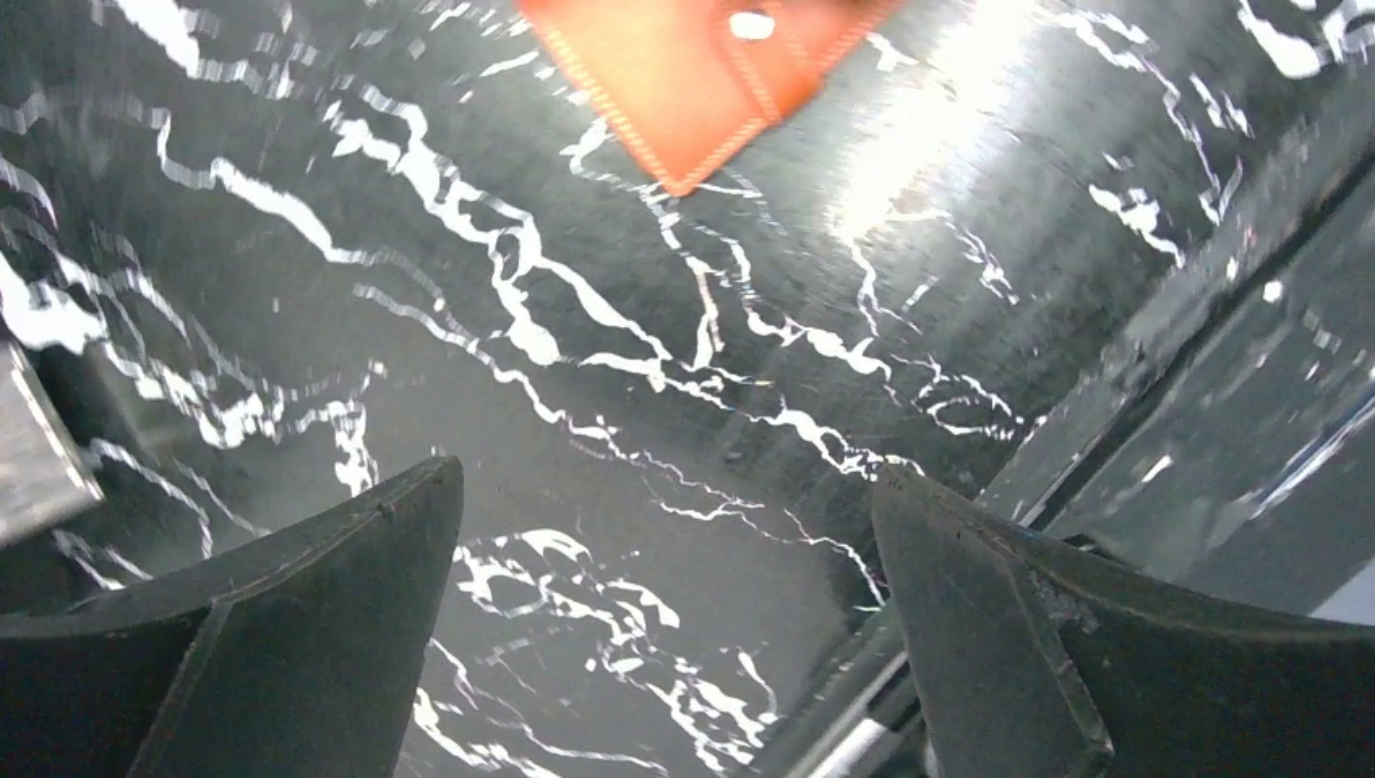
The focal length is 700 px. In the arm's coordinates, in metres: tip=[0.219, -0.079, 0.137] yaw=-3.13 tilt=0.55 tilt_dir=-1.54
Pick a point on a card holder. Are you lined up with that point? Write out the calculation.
Card holder: pixel (689, 88)
Spot straight below the gripper: (670, 337)
Error right in the image ≈ 0.006 m
Error up in the image ≈ 0.087 m
Image right, in the arm's axes = (cos(yaw), sin(yaw)) = (cos(-3.13), sin(-3.13)) = (-1.000, -0.012)
Image up, in the arm's axes = (-sin(yaw), cos(yaw)) = (0.012, -1.000)
Move = error right × image right + error up × image up = 0.006 × (-1.000, -0.012) + 0.087 × (0.012, -1.000) = (-0.005, -0.087) m
New position = tip + move = (0.219, -0.079) + (-0.005, -0.087) = (0.214, -0.166) m
Distance to move = √((-0.005)² + (-0.087)²) = 0.087 m
Lined up (within 0.02 m)? 0.087 ≥ 0.02, so no
